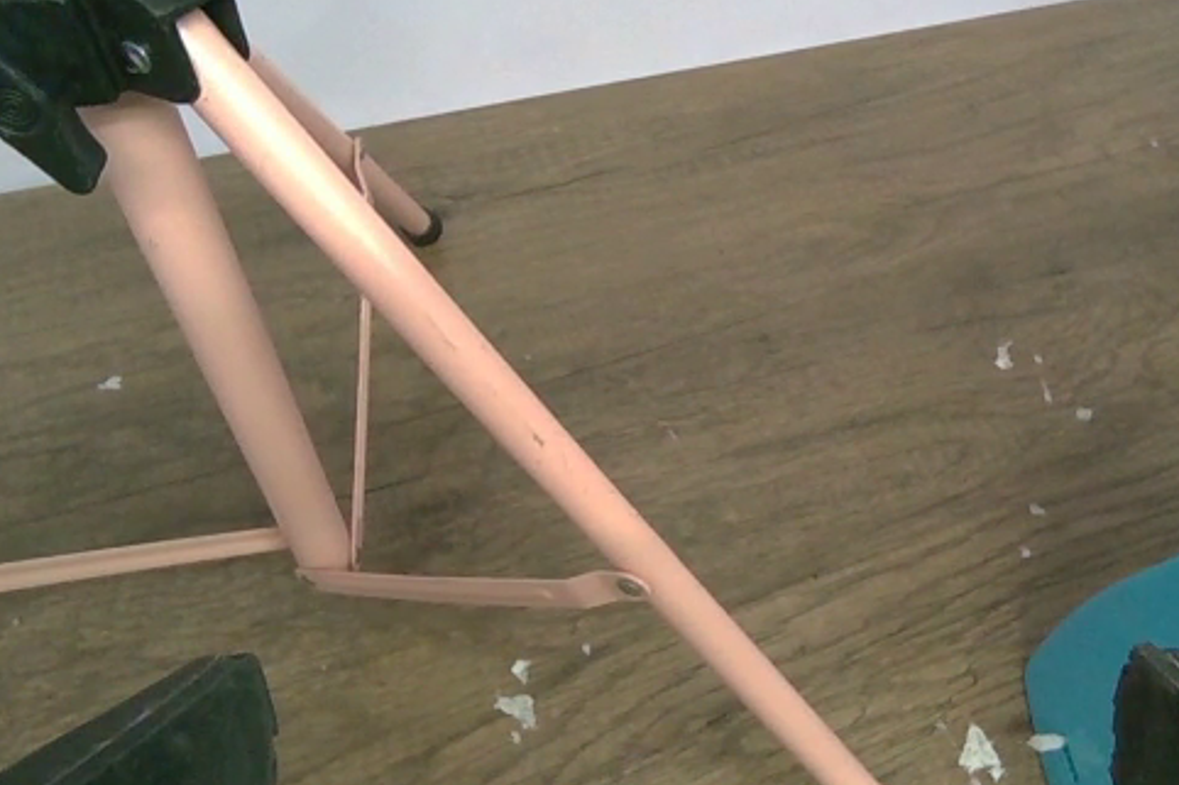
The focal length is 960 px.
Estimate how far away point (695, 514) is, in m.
0.399
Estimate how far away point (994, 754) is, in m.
0.337
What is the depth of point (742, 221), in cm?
52.6
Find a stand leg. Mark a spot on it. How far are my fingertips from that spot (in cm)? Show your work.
Where the fingertips would meet: pixel (693, 709), depth ≈ 9.5 cm
Stand leg: pixel (152, 167), depth ≈ 20.1 cm
Forward = object depth - fingertip depth = 20.1 - 9.5 = 10.6 cm
Right of the fingertips ≈ -11.3 cm
Down from the fingertips ≈ -7.5 cm
Total distance = sqrt(forward^2 + right^2 + down^2) = sqrt(10.6^2 + (-11.3)^2 + (-7.5)^2) = 17.2 cm
